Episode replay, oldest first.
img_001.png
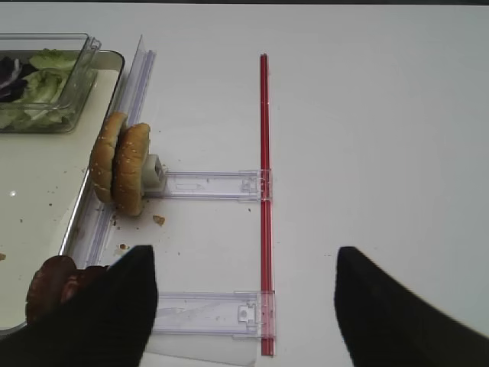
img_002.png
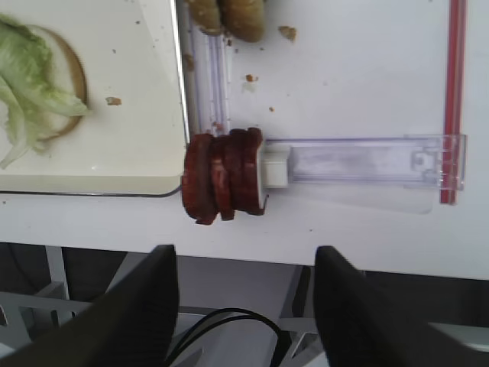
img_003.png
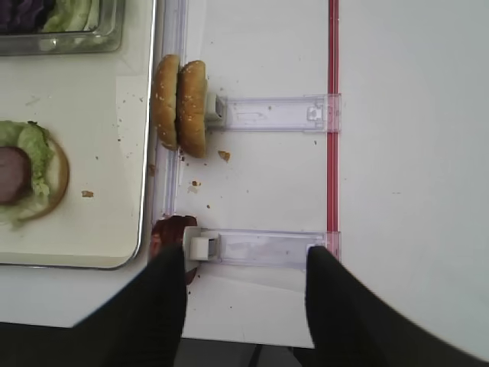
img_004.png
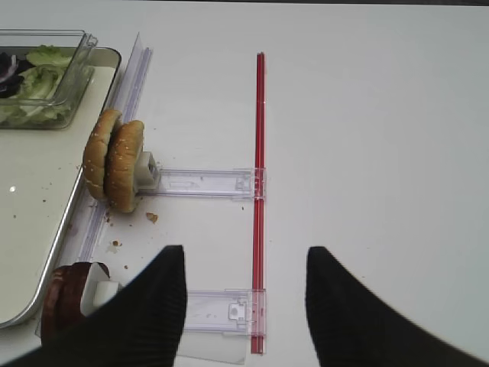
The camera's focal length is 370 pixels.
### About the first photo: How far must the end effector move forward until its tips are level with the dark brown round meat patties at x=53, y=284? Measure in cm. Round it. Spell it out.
thirteen centimetres

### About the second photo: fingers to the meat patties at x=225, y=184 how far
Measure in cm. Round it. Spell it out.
twelve centimetres

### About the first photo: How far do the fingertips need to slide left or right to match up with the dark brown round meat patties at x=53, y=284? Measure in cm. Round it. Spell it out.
left: fourteen centimetres

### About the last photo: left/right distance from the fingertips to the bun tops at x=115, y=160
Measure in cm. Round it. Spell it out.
left: eleven centimetres

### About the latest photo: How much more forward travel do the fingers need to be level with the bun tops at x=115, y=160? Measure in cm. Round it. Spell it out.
twenty-one centimetres

